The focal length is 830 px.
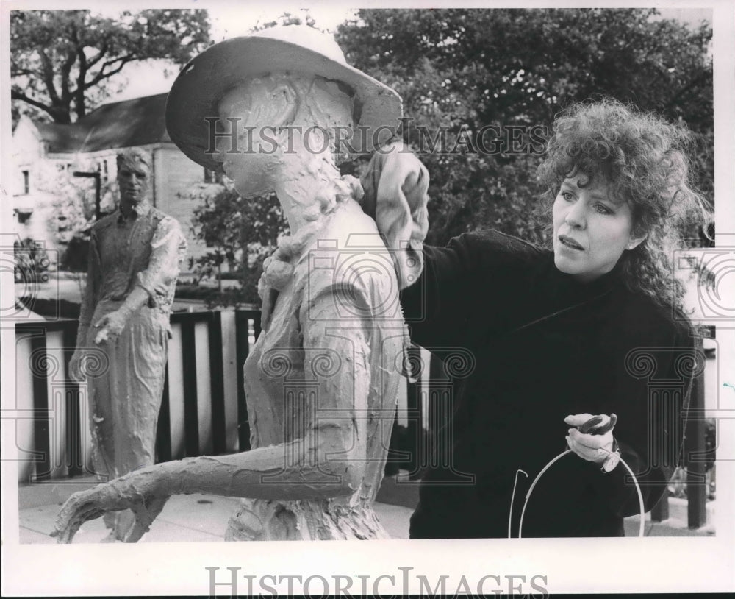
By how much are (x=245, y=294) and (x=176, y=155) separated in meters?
0.71

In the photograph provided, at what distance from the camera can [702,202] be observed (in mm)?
3416

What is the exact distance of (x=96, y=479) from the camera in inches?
148

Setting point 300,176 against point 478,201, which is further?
point 478,201

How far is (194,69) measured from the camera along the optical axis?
103 inches

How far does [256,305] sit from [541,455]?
1401 mm

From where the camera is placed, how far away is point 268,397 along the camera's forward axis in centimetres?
245

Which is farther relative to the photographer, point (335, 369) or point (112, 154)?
point (112, 154)

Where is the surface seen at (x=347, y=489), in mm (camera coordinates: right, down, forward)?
(-58, 549, 2387)

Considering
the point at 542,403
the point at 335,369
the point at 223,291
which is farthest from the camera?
the point at 223,291

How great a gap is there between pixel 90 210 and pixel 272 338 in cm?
179

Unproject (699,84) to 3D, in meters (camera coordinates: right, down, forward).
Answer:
(1.44, -0.93, 3.59)

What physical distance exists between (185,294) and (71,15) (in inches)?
51.6

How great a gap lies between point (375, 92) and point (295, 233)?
54 cm

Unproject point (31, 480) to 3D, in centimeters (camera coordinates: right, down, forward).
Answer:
(-146, 78, 359)

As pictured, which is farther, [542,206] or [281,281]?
[542,206]

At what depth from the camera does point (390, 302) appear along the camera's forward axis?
255 centimetres

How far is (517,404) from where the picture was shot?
10.2 ft

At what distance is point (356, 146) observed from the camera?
291 centimetres

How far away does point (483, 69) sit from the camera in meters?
3.71

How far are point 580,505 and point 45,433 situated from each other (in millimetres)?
2272

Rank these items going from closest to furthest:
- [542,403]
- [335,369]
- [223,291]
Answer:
[335,369], [542,403], [223,291]

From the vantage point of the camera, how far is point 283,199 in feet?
8.36
